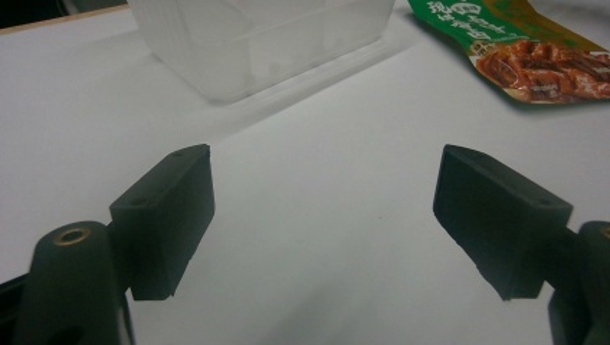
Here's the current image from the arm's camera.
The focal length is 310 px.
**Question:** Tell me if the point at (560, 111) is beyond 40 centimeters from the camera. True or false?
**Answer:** false

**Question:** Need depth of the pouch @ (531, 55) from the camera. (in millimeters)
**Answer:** It's 294 millimeters away.

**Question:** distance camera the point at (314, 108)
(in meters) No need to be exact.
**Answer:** It's roughly 0.24 meters from the lens.

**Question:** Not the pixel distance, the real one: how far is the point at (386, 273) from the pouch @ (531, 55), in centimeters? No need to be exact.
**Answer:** Estimated: 28 centimeters.

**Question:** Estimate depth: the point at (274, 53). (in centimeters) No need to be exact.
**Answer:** About 24 centimeters from the camera.

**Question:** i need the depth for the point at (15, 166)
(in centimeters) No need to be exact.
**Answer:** Roughly 19 centimeters.

